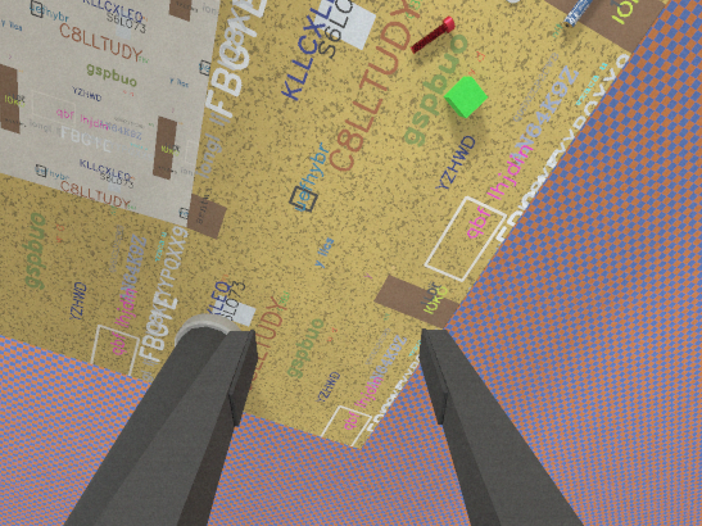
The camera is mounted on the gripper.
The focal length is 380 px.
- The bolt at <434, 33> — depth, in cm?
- It's roughly 35.5 centimetres from the lens.
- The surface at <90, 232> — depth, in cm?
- It's roughly 44.6 centimetres from the lens.
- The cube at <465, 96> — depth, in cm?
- It's roughly 36.3 centimetres from the lens.
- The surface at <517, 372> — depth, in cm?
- It's roughly 147.6 centimetres from the lens.
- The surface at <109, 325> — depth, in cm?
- It's roughly 50.3 centimetres from the lens.
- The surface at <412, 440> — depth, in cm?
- It's roughly 163.7 centimetres from the lens.
